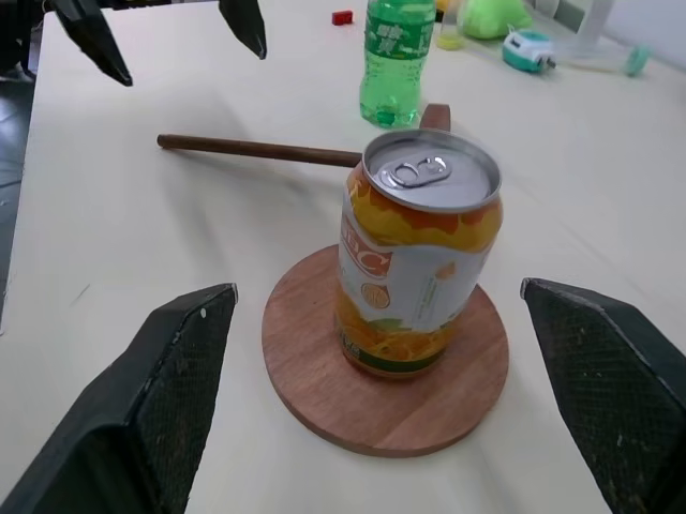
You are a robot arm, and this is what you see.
From where the camera stands, is the spot at (195, 214) or the can at (420, 267) closer?
A. the can at (420, 267) B. the spot at (195, 214)
A
Need to know the nearer one: the spot at (507, 41) or the spot at (309, 206).
A. the spot at (507, 41) B. the spot at (309, 206)
B
The spot at (47, 153) — depth?
A. 12.5 cm B. 36.7 cm C. 21.4 cm D. 63.0 cm
B
Camera-to-spot at (351, 276) range?
A. 33.2 cm B. 18.4 cm
B
Depth-wise, which is further back, the spot at (187, 169) or the spot at (341, 296)?
A. the spot at (187, 169) B. the spot at (341, 296)
A
